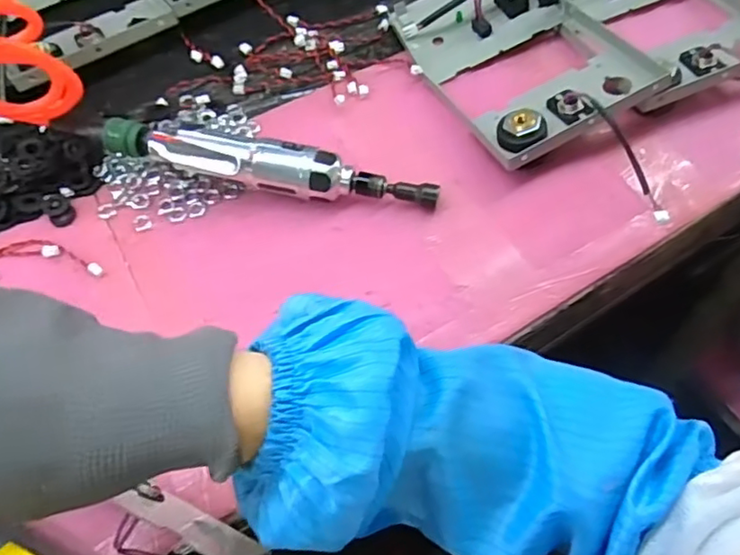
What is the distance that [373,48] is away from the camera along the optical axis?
55.9 centimetres

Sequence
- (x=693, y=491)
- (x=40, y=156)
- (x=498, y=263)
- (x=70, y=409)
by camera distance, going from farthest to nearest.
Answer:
1. (x=40, y=156)
2. (x=498, y=263)
3. (x=693, y=491)
4. (x=70, y=409)

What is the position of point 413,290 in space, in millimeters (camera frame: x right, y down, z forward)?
(31, 9, 421)

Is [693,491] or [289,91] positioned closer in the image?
[693,491]

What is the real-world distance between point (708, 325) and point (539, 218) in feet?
1.384

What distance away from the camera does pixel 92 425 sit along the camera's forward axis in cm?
19.7

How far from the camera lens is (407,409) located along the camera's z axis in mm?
229

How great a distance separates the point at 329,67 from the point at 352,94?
43 millimetres

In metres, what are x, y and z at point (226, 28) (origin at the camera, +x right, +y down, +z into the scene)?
(-0.142, -0.247, 0.600)

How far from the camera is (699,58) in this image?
0.466 metres

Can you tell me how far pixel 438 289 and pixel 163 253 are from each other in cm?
20.6

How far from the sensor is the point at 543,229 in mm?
438

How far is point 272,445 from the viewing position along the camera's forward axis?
0.214m

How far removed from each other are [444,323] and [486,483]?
0.573 feet

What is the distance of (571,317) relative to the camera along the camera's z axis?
44.1cm

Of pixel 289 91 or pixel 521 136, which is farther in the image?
pixel 289 91

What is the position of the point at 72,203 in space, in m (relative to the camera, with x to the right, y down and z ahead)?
(-0.232, -0.058, 0.488)

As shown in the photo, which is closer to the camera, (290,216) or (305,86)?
(290,216)

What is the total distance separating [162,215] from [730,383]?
2.328 feet

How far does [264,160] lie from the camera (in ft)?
1.443

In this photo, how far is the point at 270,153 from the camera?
0.444m

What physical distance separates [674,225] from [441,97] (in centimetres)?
21.5

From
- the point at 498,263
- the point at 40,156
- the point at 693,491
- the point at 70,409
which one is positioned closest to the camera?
the point at 70,409
